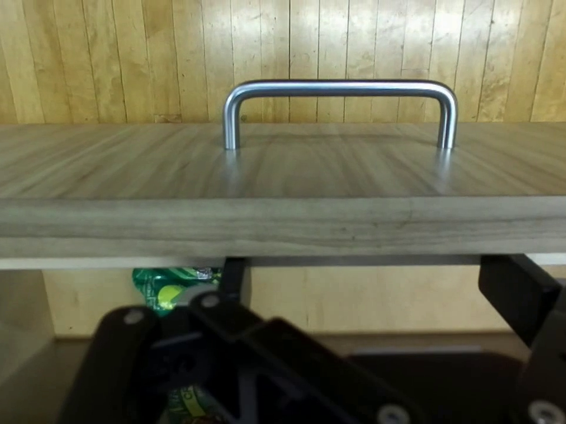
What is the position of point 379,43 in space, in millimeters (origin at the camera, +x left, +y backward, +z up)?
(-197, -884, 346)

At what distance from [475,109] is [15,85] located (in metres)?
0.96

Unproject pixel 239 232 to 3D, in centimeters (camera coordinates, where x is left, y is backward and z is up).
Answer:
(1.4, -14.0, -0.7)

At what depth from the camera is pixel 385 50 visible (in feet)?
2.91

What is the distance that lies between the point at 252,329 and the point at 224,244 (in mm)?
48

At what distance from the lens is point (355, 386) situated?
0.251 ft

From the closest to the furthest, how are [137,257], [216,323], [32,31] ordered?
[216,323] → [137,257] → [32,31]

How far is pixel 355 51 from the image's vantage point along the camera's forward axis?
88.8 centimetres

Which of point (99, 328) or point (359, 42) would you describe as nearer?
point (99, 328)

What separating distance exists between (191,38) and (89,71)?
22.1cm

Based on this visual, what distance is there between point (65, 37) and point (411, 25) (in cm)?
69.4

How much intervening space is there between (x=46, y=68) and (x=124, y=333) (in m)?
0.96

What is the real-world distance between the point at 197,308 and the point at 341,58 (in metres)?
0.86

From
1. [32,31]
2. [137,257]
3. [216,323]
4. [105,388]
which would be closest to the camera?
[105,388]

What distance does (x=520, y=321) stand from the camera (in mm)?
136

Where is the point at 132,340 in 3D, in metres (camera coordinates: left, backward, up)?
(0.035, -0.100, -0.030)

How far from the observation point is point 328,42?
88.2 cm

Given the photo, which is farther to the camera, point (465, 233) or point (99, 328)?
point (465, 233)

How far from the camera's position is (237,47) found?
2.892ft

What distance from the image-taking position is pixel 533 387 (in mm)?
76

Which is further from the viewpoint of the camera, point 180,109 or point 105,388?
point 180,109

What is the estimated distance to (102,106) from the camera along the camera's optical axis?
0.91m

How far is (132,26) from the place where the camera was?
0.86m
